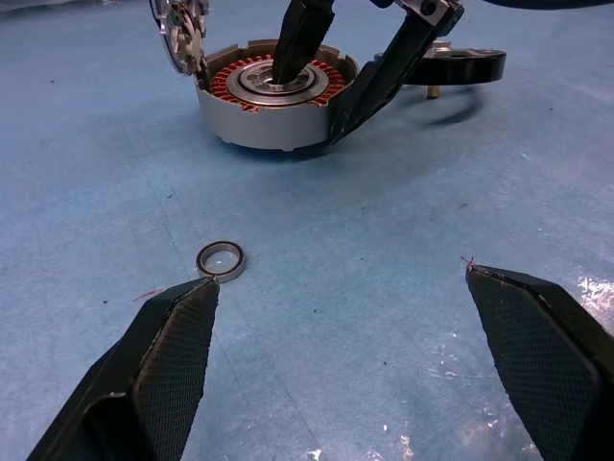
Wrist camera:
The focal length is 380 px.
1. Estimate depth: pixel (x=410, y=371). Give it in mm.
134 mm
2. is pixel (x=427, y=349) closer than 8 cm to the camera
No
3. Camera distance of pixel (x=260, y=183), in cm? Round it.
21 cm
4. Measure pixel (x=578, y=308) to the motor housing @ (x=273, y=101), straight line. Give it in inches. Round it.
7 in
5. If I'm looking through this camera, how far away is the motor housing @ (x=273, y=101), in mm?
209 mm
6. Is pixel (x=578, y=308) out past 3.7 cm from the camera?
Yes
